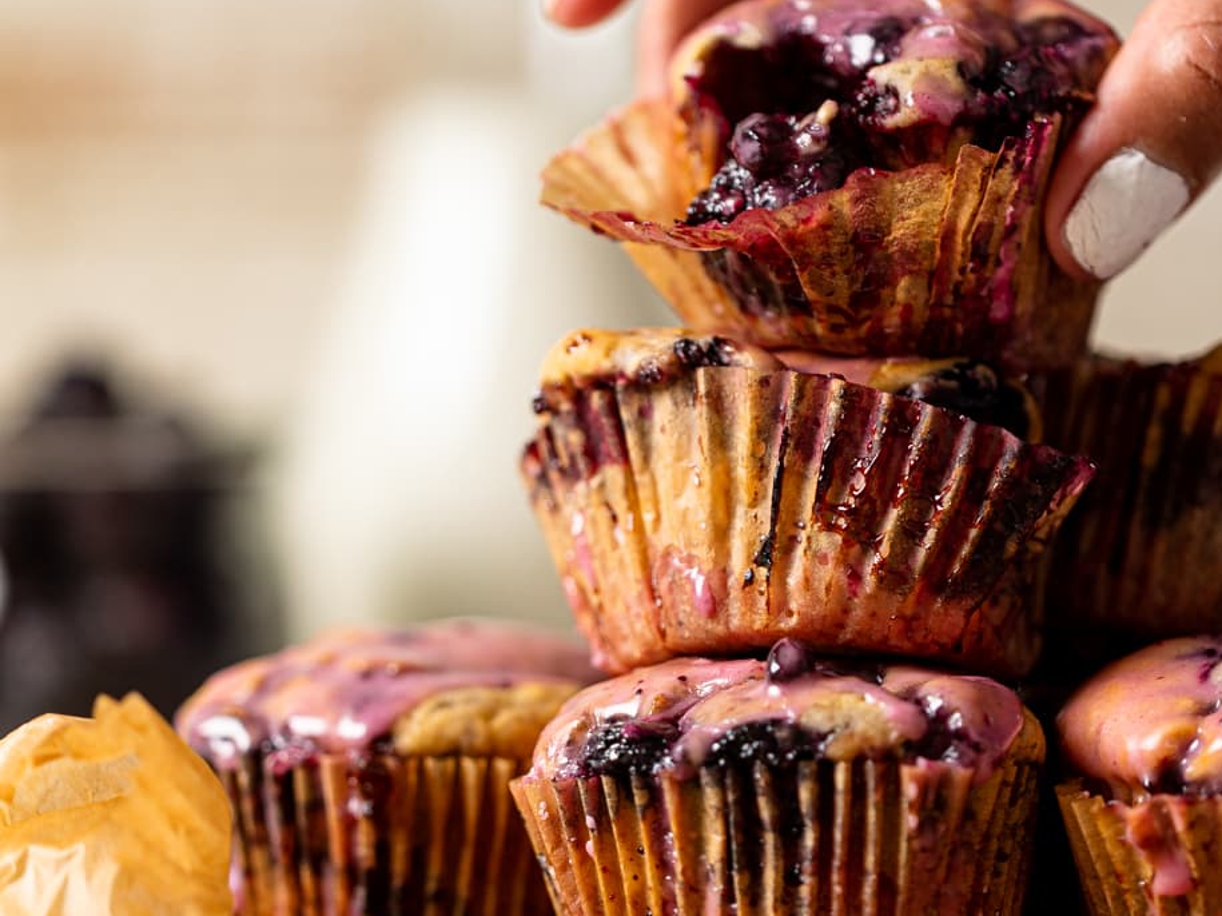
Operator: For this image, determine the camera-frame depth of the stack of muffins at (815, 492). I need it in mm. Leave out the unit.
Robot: 418
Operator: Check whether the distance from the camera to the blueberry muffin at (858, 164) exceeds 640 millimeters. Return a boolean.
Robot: False
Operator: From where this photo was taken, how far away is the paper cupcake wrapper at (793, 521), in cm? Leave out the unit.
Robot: 41.9
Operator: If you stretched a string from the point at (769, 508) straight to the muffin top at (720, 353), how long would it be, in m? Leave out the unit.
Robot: 0.021
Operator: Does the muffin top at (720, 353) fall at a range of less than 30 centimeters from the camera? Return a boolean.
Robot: False
